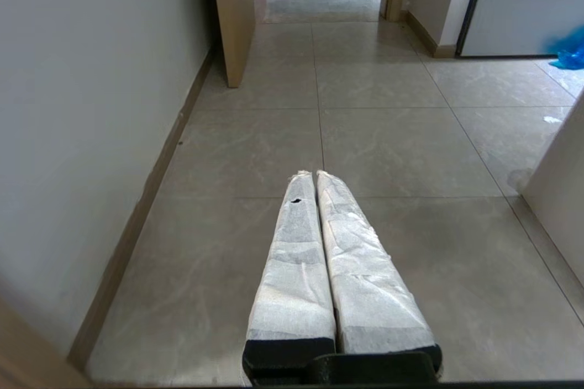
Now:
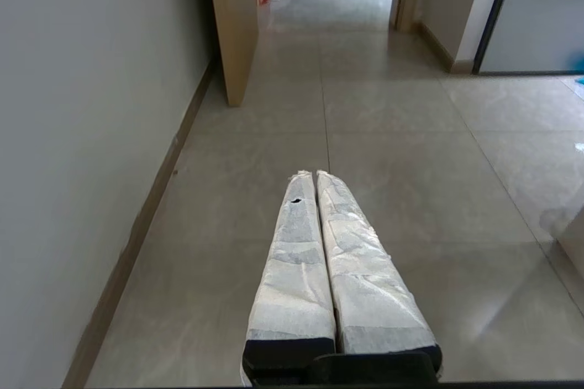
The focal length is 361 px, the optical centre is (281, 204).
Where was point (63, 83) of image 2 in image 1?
[91, 46]
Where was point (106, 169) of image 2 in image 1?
[124, 128]
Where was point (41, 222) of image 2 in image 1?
[75, 161]
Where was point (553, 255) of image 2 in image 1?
[517, 206]
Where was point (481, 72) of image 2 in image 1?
[463, 56]
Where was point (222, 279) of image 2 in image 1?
[225, 228]
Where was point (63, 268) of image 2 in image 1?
[91, 205]
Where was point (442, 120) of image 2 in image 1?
[425, 97]
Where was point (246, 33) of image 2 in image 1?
[244, 20]
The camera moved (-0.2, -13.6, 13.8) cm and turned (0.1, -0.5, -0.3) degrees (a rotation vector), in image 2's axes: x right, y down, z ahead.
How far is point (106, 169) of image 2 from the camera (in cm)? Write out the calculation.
Same point in image 1: (124, 128)
Lens distortion: small
Corrected for the turn = (124, 128) rotated by (-0.1, 0.5, 0.3) degrees = (128, 128)
Disparity in y = 128 - 169 = -41 px
Pixels from centre = 128 - 204 = -76 px
Depth = (focal length * move down - pixels from centre * move ahead) / disparity = (361 * (-13.6) - (-76) * 13.8) / (-41) = (-4909.6 - (-1048.8)) / (-41) = -3860.8 / (-41) = 94.2 cm
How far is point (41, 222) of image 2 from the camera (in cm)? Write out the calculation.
Same point in image 1: (75, 161)
Lens distortion: small
Corrected for the turn = (75, 161) rotated by (-0.1, 0.5, 0.3) degrees = (79, 161)
Disparity in y = 161 - 222 = -61 px
Pixels from centre = 161 - 204 = -43 px
Depth = (focal length * move down - pixels from centre * move ahead) / disparity = (361 * (-13.6) - (-43) * 13.8) / (-61) = (-4909.6 - (-593.4)) / (-61) = -4316.2 / (-61) = 70.8 cm
